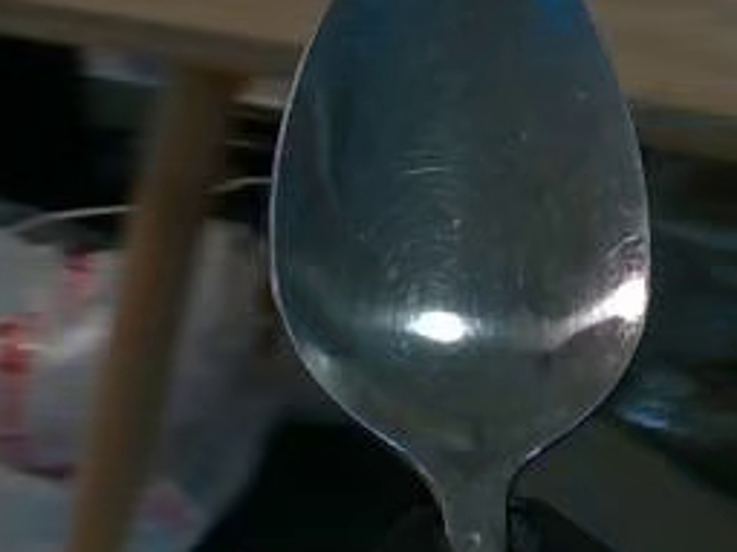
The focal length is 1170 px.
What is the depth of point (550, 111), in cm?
12.4
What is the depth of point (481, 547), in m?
0.092
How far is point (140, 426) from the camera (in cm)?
70.2
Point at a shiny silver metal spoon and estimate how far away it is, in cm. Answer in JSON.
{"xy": [460, 200], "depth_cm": 12.0}
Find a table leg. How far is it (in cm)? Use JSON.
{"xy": [183, 151], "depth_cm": 61.0}
